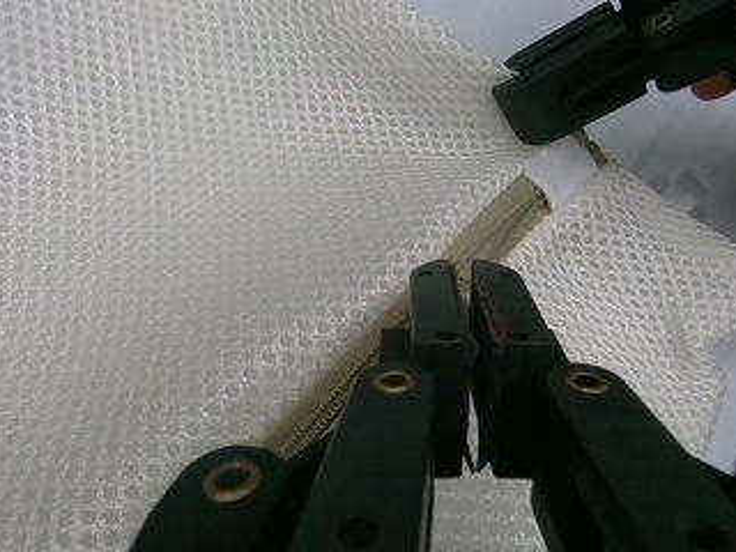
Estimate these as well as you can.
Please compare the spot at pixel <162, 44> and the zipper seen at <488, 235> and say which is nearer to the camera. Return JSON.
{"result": "zipper seen at <488, 235>"}
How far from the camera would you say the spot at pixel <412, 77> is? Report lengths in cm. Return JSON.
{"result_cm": 16.4}
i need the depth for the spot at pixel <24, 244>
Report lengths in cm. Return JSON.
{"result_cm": 13.5}
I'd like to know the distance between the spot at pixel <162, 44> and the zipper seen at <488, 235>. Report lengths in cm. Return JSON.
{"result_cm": 12.5}
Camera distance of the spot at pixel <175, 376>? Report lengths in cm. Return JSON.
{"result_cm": 10.4}
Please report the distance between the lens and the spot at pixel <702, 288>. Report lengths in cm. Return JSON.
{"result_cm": 13.6}
